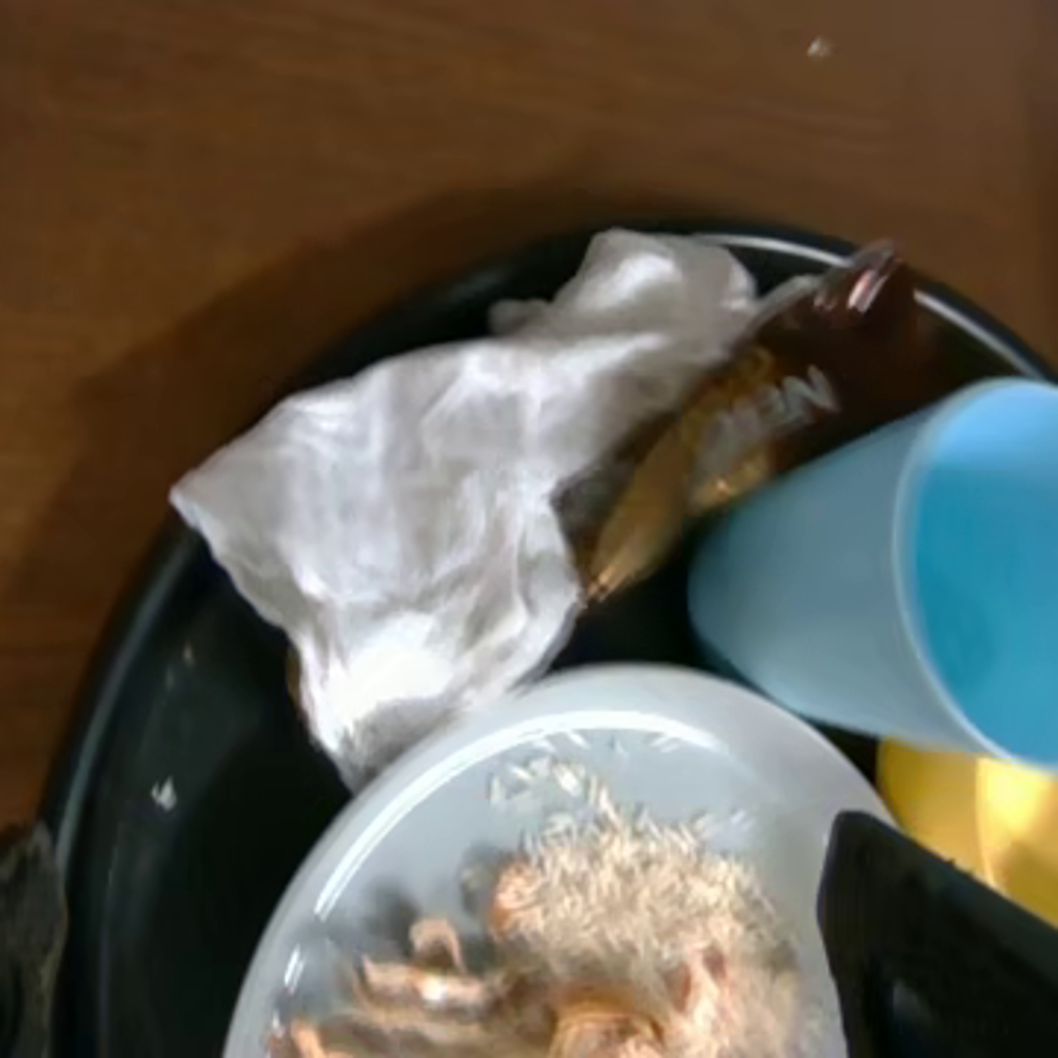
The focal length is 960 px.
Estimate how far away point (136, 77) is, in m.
0.23
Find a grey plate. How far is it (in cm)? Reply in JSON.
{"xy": [697, 750], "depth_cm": 23.6}
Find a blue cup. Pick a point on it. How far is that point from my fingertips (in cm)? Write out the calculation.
Where the fingertips would meet: pixel (439, 868), depth ≈ 9.5 cm
Blue cup: pixel (874, 633), depth ≈ 18.0 cm
Forward = object depth - fingertip depth = 18.0 - 9.5 = 8.5 cm
Right of the fingertips ≈ 8.1 cm
Down from the fingertips ≈ -1.4 cm
Distance = √(forward² + right² + down²) = √(8.5² + 8.1² + (-1.4)²) = 11.8 cm
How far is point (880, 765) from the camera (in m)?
0.26
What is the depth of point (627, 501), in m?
0.21
